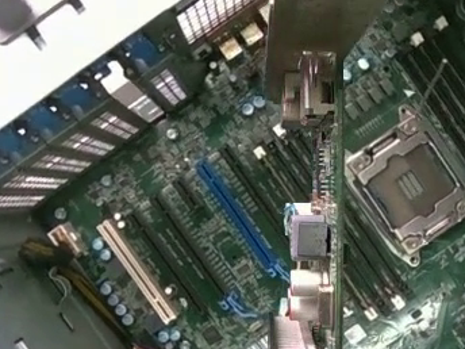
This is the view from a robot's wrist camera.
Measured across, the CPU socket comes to 7.8 cm.
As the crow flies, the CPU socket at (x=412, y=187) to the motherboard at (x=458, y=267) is 6.9 cm.
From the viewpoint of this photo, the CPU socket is 38.9 cm away.
